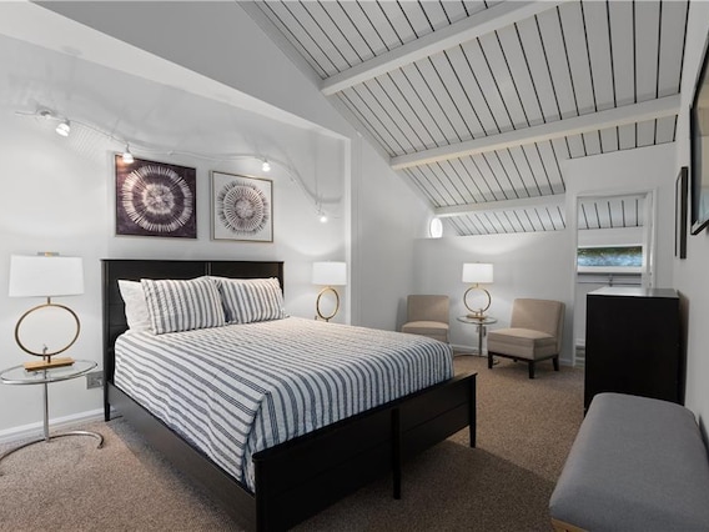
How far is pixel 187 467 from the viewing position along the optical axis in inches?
74.8

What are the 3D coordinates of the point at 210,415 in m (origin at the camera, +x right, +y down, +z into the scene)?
(-0.65, 0.67, 1.79)

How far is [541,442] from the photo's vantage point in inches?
105

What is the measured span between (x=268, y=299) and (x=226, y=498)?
213 centimetres

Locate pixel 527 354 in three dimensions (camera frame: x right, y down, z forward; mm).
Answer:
(1765, 901, 4179)

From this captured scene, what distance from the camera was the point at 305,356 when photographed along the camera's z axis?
2.19 meters

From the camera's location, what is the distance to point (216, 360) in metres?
2.08

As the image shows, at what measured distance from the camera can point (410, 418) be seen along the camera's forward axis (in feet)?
7.04

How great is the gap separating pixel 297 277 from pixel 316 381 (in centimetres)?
277

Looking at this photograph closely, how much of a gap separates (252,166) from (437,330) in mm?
2860

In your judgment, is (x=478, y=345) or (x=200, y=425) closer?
(x=200, y=425)

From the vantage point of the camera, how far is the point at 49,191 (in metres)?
2.81

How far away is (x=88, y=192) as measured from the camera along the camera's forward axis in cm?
300

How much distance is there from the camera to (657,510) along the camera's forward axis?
1.05m

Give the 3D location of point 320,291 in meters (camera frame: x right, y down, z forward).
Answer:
(-0.41, 0.30, 4.76)

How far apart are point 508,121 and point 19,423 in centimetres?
520

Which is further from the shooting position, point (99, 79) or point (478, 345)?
point (478, 345)

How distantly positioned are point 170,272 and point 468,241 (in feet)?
12.7

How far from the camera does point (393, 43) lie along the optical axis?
3908 mm

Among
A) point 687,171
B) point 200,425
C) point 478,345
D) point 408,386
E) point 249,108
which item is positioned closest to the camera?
point 200,425

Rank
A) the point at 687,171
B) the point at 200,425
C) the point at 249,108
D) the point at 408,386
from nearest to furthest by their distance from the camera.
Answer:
the point at 200,425 → the point at 408,386 → the point at 687,171 → the point at 249,108

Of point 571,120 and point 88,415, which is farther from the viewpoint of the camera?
point 571,120

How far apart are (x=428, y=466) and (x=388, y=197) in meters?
3.97
